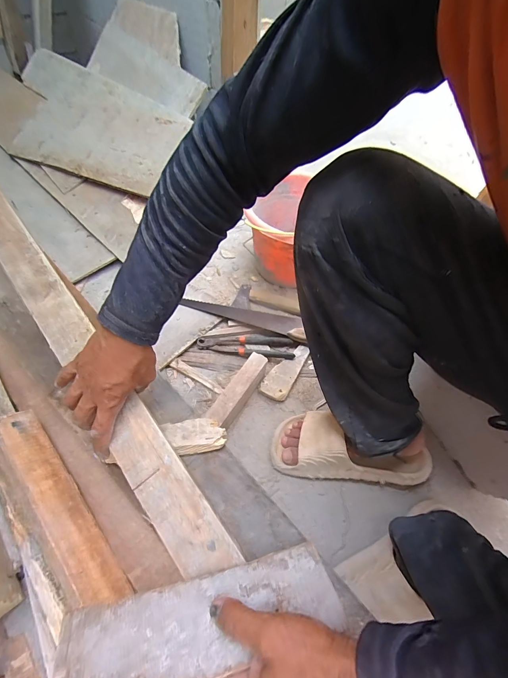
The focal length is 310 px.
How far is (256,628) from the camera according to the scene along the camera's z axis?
0.25 metres

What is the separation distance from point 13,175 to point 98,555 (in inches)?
57.24

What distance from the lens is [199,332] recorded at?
72.7 cm

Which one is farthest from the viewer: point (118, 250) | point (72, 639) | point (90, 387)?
point (118, 250)

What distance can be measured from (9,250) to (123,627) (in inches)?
22.48

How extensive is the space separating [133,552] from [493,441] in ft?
2.00

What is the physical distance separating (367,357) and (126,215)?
836 mm

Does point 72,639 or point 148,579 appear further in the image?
point 148,579

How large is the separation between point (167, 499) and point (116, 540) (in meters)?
0.15

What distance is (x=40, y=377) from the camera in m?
0.51

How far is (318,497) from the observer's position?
560 millimetres

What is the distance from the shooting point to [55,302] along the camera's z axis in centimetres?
48.3

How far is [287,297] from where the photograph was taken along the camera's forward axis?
799 millimetres

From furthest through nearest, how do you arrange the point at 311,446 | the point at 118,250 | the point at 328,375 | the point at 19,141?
1. the point at 19,141
2. the point at 118,250
3. the point at 311,446
4. the point at 328,375

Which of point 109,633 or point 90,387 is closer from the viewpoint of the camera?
point 109,633

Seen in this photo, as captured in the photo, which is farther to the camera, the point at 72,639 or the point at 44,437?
the point at 44,437

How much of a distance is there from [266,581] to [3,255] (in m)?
0.62

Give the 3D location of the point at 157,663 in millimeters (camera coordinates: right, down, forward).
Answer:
(-82, 274, 254)

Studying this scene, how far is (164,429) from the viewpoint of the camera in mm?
452

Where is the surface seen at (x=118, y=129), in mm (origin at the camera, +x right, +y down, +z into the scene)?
(-428, -659, 994)

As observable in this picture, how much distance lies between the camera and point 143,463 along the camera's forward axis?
1.245 feet

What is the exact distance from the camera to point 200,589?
305 millimetres

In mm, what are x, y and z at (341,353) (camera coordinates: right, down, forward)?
(113, 20, 400)
